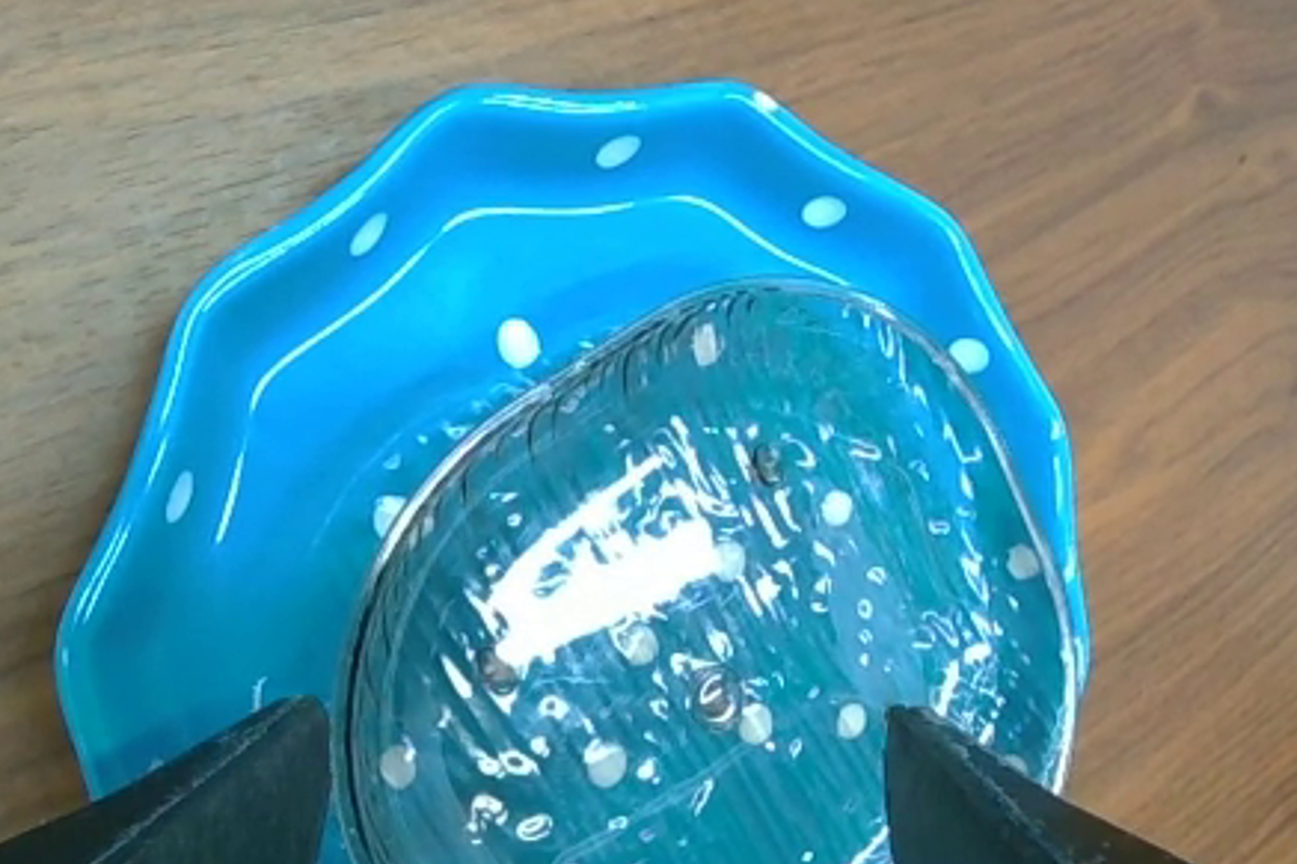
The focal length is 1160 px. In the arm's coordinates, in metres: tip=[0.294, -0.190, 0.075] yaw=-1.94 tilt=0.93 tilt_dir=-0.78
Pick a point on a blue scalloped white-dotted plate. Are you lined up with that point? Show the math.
Blue scalloped white-dotted plate: pixel (520, 218)
Going straight down, the gripper lands at: (482, 683)
Error right in the image ≈ 0.009 m
Error up in the image ≈ 0.077 m
Image right, in the arm's axes = (cos(yaw), sin(yaw)) = (cos(-1.94), sin(-1.94)) = (-0.361, -0.933)
Image up, in the arm's axes = (-sin(yaw), cos(yaw)) = (0.933, -0.361)
Move = error right · image right + error up · image up = 0.009 · (-0.361, -0.933) + 0.077 · (0.933, -0.361) = (0.069, -0.036) m
New position = tip + move = (0.294, -0.190) + (0.069, -0.036) = (0.363, -0.226) m
Length of the move = √(0.069² + (-0.036)²) = 0.078 m
Lined up (within 0.02 m)? 0.078 ≥ 0.02, so no
